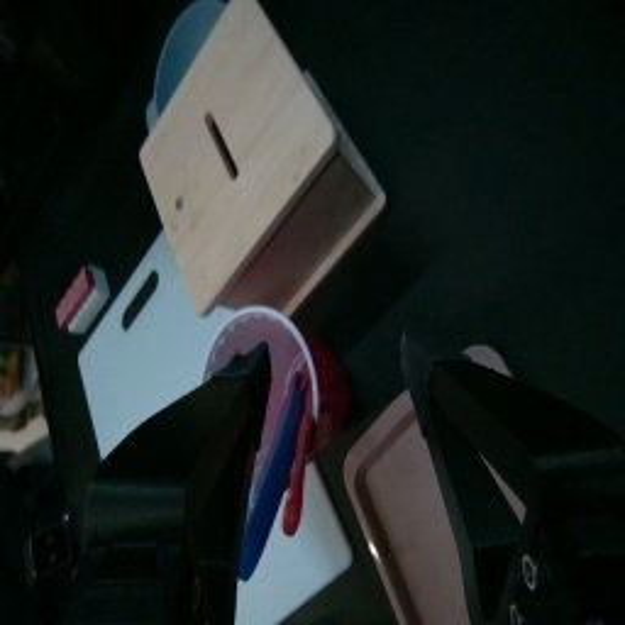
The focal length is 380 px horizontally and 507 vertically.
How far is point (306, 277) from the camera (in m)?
0.36
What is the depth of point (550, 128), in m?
0.29
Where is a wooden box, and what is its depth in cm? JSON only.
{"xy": [260, 191], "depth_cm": 27.3}
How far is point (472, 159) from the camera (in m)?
0.31
